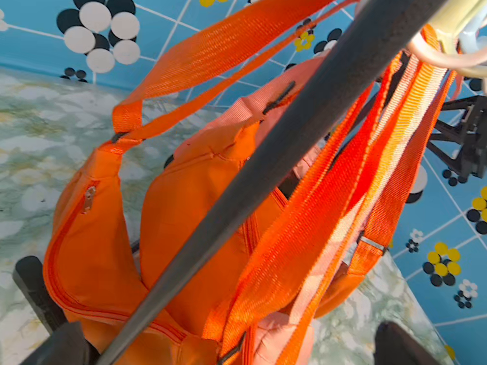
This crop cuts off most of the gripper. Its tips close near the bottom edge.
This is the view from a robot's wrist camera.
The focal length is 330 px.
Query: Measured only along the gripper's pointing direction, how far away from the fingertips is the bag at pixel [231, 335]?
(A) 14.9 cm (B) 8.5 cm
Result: B
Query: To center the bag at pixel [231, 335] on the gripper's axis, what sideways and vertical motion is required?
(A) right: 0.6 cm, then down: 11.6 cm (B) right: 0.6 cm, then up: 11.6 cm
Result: A
